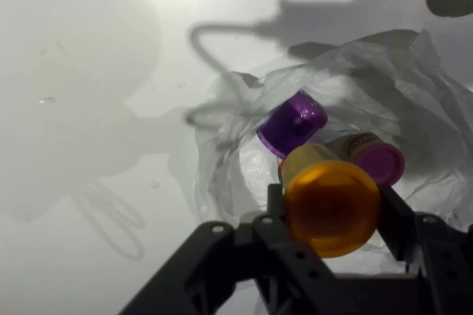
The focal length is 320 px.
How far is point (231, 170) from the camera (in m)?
0.35
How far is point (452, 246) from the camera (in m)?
0.10
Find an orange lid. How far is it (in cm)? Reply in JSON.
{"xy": [331, 210], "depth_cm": 15.4}
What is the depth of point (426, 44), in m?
0.29
